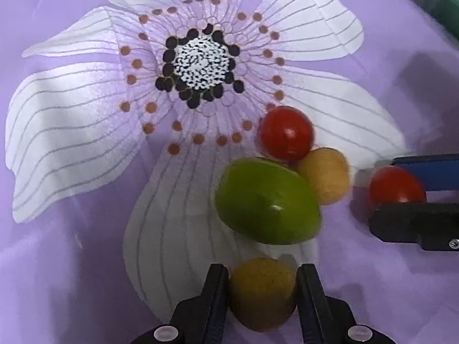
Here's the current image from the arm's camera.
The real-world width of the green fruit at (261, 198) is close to 3.1 centimetres.
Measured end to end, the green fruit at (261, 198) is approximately 4.4 centimetres.
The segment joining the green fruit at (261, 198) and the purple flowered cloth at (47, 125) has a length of 10.1 centimetres.
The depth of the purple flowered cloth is 11.8 centimetres.
